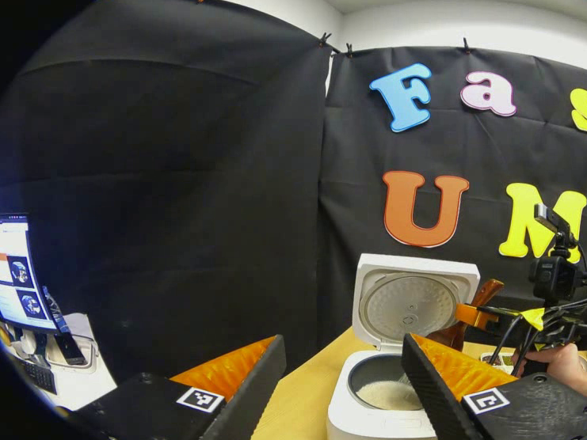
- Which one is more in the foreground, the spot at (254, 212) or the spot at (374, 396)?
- The spot at (374, 396)
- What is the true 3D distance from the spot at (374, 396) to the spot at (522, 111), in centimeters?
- 110.8 cm
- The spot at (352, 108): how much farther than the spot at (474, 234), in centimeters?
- 26.4 cm
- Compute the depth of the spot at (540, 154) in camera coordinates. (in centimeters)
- 52.4 cm
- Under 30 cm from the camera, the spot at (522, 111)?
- No
